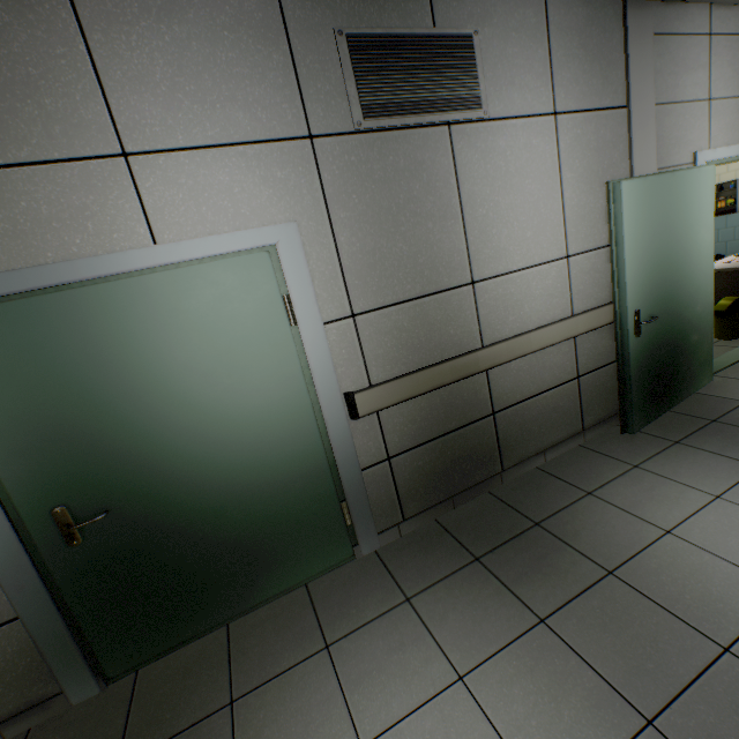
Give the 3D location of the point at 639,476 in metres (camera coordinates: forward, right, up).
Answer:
(2.69, 1.96, -0.78)

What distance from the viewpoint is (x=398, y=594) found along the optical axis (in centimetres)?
219

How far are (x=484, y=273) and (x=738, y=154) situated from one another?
309 cm

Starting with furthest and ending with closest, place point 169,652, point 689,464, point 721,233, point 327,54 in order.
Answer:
1. point 721,233
2. point 689,464
3. point 169,652
4. point 327,54

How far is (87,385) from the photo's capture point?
1795 millimetres

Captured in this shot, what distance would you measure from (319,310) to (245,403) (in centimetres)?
68

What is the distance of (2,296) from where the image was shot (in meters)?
1.63

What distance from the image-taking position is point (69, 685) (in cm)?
196

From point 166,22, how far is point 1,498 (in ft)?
7.73

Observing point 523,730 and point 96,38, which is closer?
point 523,730

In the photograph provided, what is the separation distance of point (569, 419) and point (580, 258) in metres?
1.34

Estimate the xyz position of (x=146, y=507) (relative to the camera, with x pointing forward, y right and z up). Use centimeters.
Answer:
(198, -120, -74)

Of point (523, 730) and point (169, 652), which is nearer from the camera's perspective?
point (523, 730)

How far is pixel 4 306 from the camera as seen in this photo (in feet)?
5.36

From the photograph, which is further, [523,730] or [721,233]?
[721,233]

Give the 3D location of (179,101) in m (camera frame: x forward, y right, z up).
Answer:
(1.78, -0.91, 1.29)

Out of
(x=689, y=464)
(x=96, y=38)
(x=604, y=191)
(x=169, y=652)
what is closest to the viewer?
(x=96, y=38)

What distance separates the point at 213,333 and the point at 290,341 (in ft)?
1.36

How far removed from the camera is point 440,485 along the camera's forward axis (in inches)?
108

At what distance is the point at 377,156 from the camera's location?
2188 millimetres

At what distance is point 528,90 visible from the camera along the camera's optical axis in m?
2.52

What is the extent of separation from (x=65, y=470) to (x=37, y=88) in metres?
1.71

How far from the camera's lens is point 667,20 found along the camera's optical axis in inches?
115
